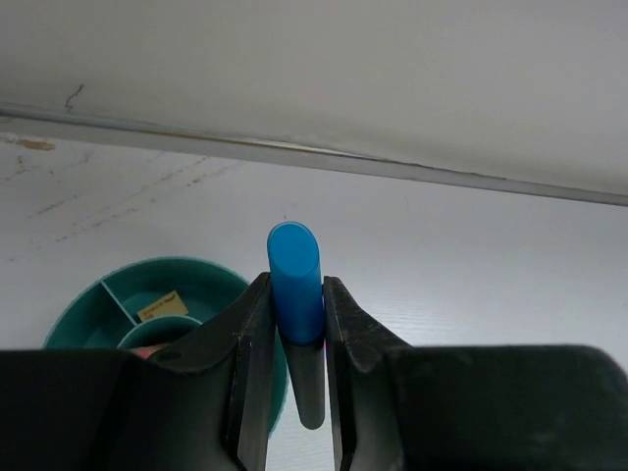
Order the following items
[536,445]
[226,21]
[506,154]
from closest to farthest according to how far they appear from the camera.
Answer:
[536,445] < [226,21] < [506,154]

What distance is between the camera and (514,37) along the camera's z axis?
0.30 meters

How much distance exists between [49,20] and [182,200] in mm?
168

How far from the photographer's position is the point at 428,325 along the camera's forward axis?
40.3 cm

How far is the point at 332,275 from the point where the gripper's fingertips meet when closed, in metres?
0.24

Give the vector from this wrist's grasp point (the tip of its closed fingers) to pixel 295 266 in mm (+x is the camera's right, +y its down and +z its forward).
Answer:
(0, -9, -37)

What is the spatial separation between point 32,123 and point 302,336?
1.275ft

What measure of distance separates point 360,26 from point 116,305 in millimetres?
281

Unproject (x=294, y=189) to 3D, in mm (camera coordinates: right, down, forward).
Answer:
(-24, -55, 412)

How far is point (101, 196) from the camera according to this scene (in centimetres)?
35.3

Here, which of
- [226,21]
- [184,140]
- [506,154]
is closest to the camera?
[226,21]

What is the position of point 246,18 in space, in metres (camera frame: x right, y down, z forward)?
(-0.052, -0.165, 0.282)

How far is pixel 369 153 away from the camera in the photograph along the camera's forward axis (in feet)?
1.51

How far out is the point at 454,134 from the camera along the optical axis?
0.43 meters

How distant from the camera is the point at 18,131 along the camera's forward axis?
353mm

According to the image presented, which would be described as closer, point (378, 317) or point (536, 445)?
point (536, 445)

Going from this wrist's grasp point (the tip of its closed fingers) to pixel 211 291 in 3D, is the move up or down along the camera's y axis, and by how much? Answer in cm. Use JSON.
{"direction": "down", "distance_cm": 2.4}

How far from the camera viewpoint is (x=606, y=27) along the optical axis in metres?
0.29

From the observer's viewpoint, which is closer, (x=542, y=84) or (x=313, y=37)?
(x=313, y=37)

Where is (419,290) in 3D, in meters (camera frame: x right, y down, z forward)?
(0.111, 0.054, 0.413)

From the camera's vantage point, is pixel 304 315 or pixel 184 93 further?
pixel 184 93

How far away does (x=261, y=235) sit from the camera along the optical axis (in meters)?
0.38

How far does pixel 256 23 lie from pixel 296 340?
0.26 metres

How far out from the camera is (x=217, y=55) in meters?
0.32

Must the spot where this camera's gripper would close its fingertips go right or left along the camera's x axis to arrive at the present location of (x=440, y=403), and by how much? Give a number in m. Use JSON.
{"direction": "right", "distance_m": 0.016}

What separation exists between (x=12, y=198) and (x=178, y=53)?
0.19 metres

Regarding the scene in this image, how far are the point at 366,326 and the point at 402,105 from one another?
33.2 cm
